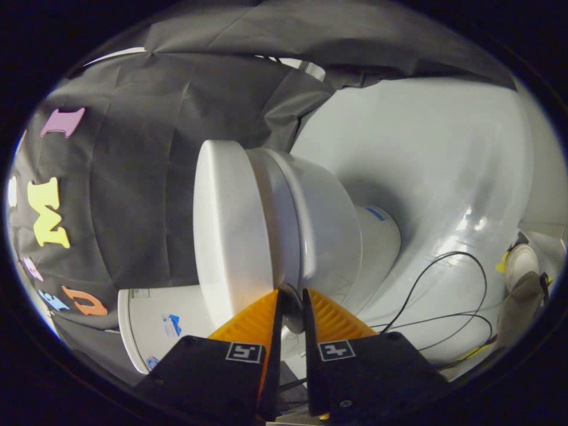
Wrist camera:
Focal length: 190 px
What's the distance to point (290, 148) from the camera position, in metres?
0.96
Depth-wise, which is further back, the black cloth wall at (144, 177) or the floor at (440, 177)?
black cloth wall
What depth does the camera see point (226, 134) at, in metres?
0.83
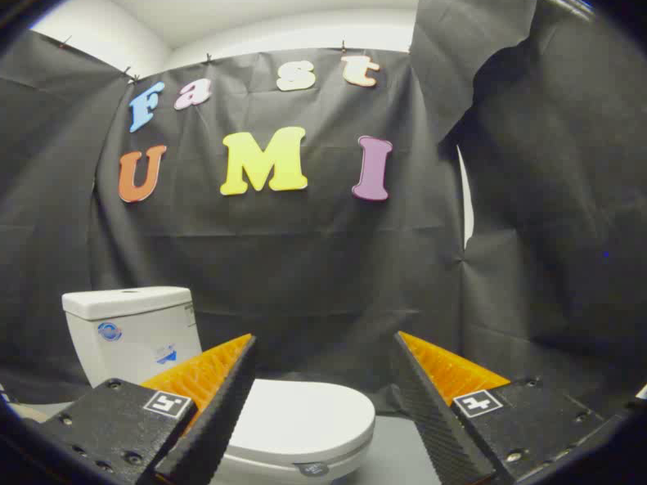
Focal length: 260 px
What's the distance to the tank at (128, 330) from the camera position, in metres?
0.41
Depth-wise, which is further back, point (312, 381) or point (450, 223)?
point (312, 381)
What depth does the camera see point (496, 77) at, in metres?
0.43
